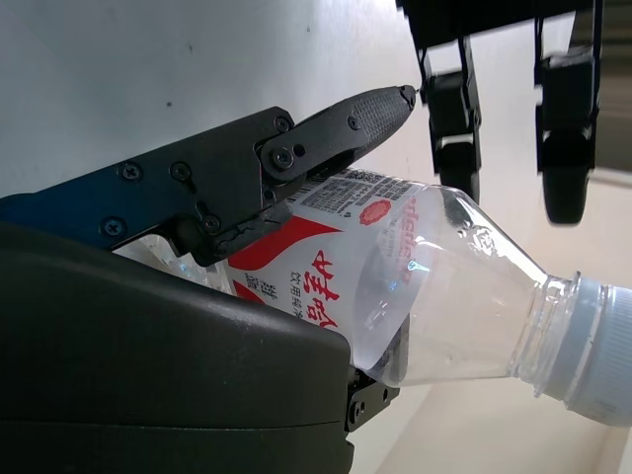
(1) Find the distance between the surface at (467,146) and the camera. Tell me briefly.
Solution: Close to 222 mm.
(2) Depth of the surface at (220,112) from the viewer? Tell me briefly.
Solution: Approximately 195 mm.
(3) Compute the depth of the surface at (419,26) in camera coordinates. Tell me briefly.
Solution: Roughly 190 mm.
